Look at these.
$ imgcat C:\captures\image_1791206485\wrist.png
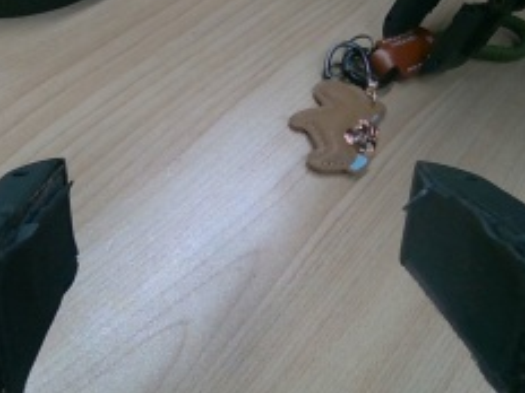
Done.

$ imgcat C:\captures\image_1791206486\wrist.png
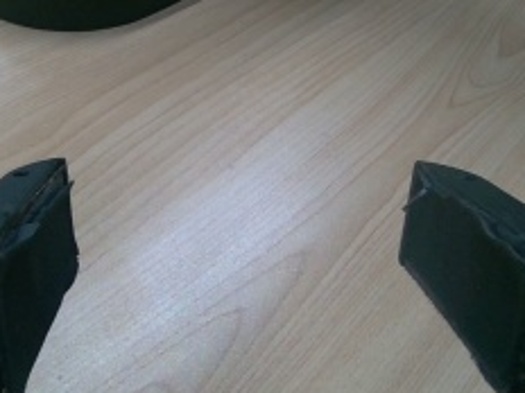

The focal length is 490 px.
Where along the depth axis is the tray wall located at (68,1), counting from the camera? 25.6 cm.
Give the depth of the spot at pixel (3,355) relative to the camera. 7.1 cm.
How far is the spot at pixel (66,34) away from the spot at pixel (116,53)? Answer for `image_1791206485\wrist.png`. 2.9 cm.
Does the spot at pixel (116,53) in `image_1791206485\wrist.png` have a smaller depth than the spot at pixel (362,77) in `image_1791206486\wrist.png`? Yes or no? Yes.
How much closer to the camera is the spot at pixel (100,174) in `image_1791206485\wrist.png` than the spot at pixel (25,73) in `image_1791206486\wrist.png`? 4.4 cm.
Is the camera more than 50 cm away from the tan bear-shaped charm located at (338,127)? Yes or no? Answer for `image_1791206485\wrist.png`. No.
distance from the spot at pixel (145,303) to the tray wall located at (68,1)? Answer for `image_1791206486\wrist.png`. 17.4 cm.
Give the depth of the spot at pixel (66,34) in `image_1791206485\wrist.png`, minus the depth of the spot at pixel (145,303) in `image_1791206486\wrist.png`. 5.5 cm.
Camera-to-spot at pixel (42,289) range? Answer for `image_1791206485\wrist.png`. 8.7 cm.
